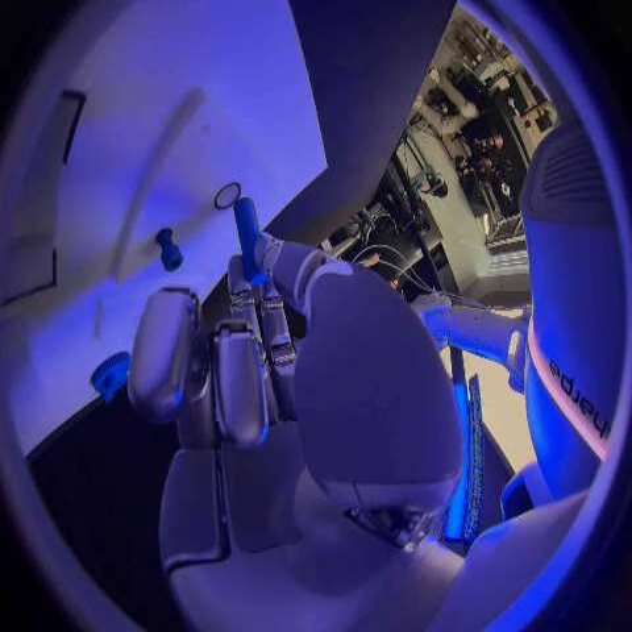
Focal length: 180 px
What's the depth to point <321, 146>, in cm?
14.5 cm
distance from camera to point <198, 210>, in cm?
10.0 cm
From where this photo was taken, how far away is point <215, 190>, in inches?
3.9 in
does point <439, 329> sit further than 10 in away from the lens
yes
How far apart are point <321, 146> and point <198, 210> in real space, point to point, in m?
0.125 m
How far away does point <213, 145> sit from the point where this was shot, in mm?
72 mm
